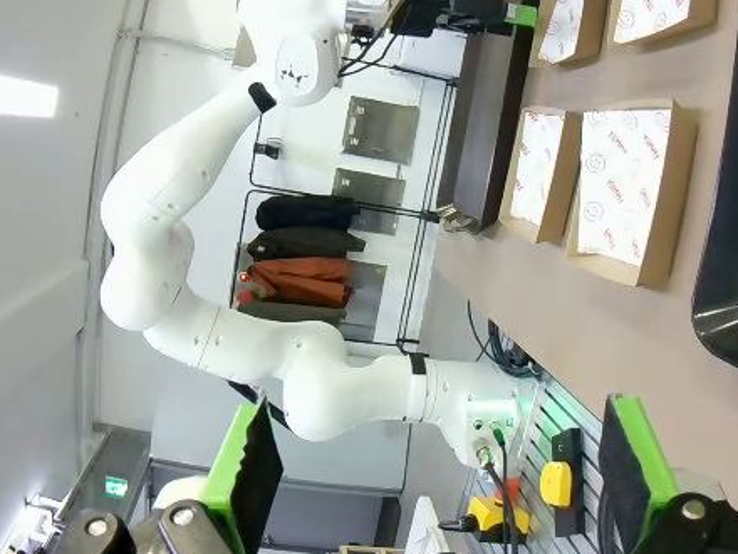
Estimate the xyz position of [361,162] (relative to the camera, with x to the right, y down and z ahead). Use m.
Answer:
(-0.061, -0.833, 4.368)

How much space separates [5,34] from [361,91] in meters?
2.594

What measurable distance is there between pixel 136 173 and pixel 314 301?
3.389 metres

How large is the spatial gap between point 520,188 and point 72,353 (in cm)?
424.0

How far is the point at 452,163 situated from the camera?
1083mm

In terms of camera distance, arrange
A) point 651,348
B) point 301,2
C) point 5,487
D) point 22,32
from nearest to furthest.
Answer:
point 651,348 < point 301,2 < point 22,32 < point 5,487

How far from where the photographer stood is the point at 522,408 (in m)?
0.952

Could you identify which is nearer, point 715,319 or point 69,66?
point 715,319

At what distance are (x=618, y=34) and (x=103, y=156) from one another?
4183mm

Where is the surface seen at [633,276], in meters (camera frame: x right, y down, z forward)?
(0.207, 0.001, 0.446)

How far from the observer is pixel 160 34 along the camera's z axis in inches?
165.25

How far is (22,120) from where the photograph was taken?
277.4 centimetres

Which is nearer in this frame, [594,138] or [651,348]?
[651,348]

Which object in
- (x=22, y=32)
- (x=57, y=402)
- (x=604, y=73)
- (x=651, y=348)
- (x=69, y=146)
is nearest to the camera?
(x=651, y=348)

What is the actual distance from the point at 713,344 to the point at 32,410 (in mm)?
4026

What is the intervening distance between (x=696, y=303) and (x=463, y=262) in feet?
2.022

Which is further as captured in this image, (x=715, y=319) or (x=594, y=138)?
(x=594, y=138)

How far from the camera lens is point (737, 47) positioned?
12.51 inches

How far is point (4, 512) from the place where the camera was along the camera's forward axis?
3.014 m

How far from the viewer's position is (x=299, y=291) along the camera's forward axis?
4.035 metres

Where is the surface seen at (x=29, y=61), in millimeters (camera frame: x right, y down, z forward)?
(-1798, -1083, 2694)

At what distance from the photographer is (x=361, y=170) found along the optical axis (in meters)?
4.364

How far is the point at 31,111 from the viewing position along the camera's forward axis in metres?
2.847
